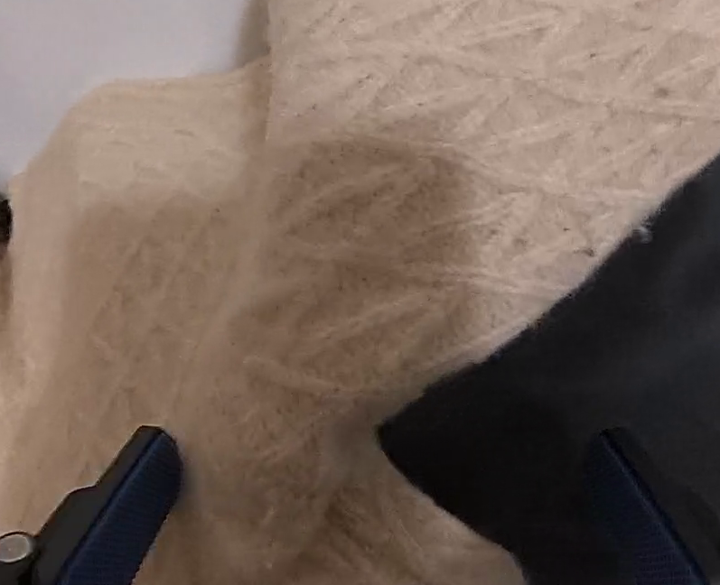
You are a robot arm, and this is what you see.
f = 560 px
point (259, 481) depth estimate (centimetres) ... 10.6
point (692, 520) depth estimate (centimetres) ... 7.2
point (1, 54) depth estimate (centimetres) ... 19.1
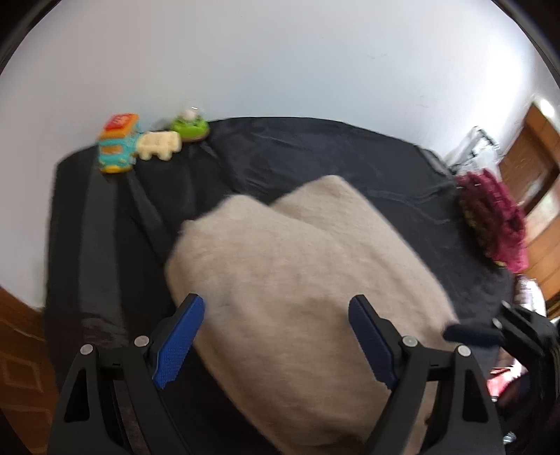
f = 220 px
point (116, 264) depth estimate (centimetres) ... 15.2
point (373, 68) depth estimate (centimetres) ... 34.8
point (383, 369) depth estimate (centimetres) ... 6.5
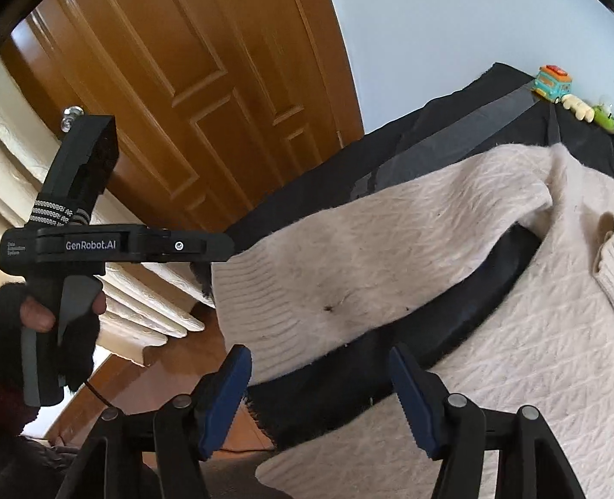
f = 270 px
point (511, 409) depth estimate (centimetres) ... 9.9
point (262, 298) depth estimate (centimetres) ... 19.6
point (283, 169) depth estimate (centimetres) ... 94.1
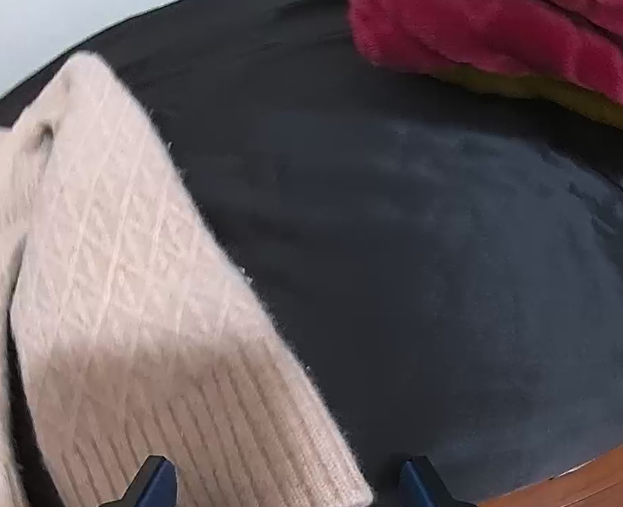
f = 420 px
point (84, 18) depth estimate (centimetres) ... 56.5
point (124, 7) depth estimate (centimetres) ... 58.4
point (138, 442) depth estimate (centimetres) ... 10.9
